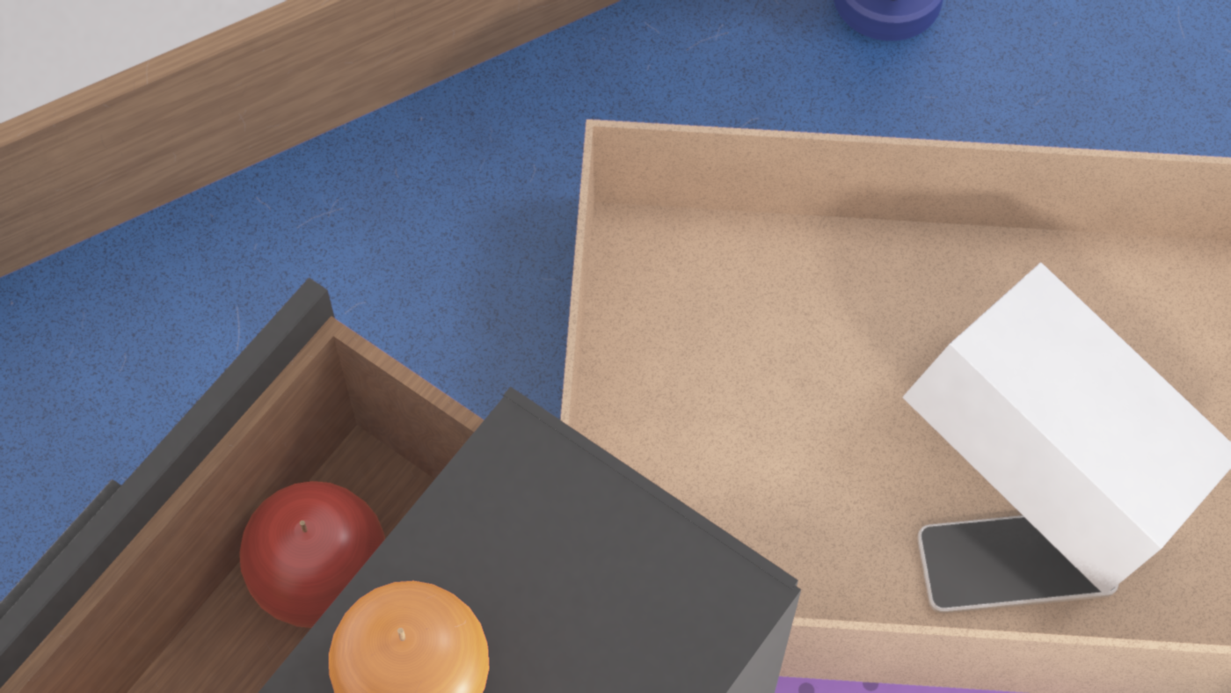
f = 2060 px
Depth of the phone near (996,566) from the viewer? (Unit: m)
1.55
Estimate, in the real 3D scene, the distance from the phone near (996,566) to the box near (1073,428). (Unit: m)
0.14
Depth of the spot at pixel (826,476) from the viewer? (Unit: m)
1.59
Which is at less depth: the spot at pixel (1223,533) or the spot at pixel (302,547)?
spot at pixel (302,547)
